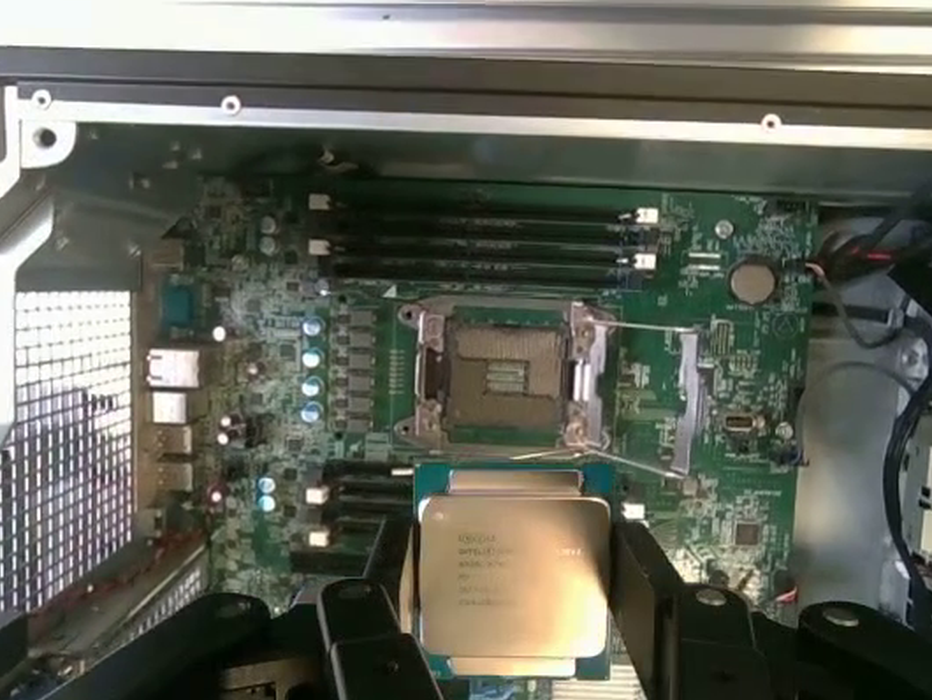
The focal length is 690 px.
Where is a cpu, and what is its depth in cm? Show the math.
Position in the image: (514, 574)
Endpoints: (510, 677), (512, 467)
Span in the image = sqrt((512 - 510)**2 + (677 - 467)**2) = 210 px
True span ~ 4.2 cm
Depth = focal length * true span / span in the image = 690 * 4.2 / 210 = 13.8 cm
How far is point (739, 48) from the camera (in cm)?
17.9
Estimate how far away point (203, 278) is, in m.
0.336
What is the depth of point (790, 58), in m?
0.178
